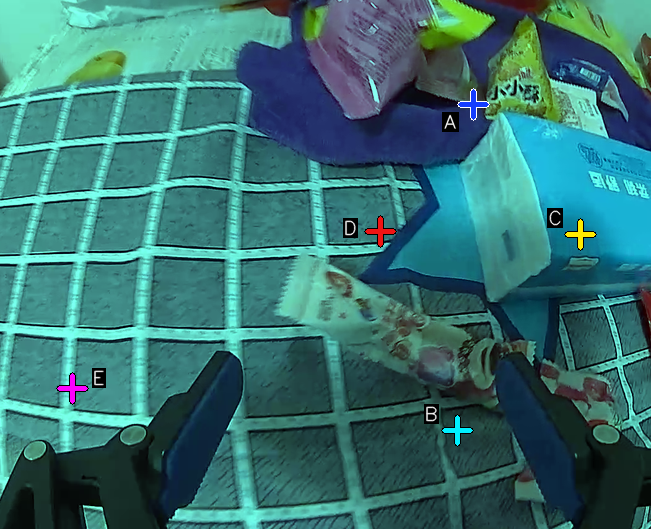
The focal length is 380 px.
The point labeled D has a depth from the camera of 19.0 cm.
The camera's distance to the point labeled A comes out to 24.1 cm.
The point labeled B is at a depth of 14.9 cm.
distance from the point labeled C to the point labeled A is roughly 14.7 cm
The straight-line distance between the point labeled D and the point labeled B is 10.4 cm.
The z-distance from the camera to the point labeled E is 14.0 cm.
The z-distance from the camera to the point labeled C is 13.6 cm.
